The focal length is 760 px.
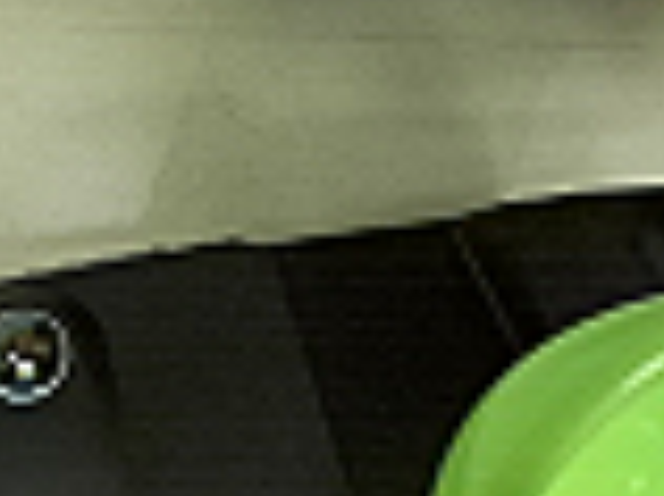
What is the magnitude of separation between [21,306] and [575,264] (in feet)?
1.355

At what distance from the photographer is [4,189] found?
0.785 metres

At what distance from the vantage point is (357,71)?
0.994 m

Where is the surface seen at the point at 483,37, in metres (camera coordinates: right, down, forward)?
(0.207, -0.289, 1.088)

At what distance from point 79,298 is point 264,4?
0.618 m

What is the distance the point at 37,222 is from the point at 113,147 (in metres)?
0.123

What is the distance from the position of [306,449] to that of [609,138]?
81.3cm

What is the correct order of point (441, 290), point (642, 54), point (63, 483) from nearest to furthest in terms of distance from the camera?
1. point (63, 483)
2. point (441, 290)
3. point (642, 54)

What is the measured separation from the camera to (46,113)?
2.721ft

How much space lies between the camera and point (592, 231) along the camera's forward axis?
635 mm

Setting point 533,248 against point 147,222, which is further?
point 147,222

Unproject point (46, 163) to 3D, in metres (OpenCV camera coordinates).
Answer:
(-0.308, -0.090, 0.810)

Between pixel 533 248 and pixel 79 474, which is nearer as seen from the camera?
pixel 79 474

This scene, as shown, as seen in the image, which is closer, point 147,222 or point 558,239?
point 558,239

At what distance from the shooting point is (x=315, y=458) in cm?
46.3

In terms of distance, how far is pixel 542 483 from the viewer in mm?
133

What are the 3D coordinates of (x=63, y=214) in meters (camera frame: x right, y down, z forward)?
(-0.286, -0.036, 0.797)

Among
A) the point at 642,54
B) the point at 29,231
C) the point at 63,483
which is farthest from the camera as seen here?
the point at 642,54

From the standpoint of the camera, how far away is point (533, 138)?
1.064 metres

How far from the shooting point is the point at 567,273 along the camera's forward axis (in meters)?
0.606

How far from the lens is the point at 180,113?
0.888 metres

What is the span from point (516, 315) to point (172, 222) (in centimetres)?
40.9

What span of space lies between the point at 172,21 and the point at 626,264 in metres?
0.594
